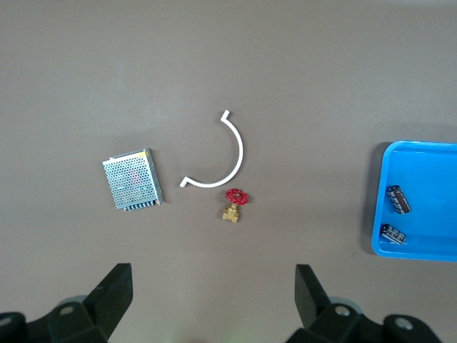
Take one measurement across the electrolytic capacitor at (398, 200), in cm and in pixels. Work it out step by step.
True size ≈ 6.8 cm
Endpoints: (391, 186), (405, 213)
Size in the image = √((405 − 391)² + (213 − 186)²) = 30 px
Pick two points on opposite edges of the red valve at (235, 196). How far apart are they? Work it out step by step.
True size ≈ 4.8 cm
Endpoints: (226, 196), (247, 196)
Size in the image = 247 − 226 = 21 px
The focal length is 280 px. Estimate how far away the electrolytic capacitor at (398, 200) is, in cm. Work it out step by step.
Distance from the camera = focal length × true size ÷ size in the image = 280 × 6.8 ÷ 30 = 63.5 cm
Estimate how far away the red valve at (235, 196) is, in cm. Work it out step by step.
Distance from the camera = focal length × true size ÷ size in the image = 280 × 4.8 ÷ 21 = 64.0 cm
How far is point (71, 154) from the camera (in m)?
0.65
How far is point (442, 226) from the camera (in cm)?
63.7
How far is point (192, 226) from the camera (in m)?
0.66
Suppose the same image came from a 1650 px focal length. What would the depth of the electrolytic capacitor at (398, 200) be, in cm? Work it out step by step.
Distance from the camera = focal length × true size ÷ size in the image = 1650 × 6.8 ÷ 30 = 374.0 cm
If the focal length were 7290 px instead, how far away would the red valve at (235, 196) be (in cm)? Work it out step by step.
Distance from the camera = focal length × true size ÷ size in the image = 7290 × 4.8 ÷ 21 = 1666.3 cm
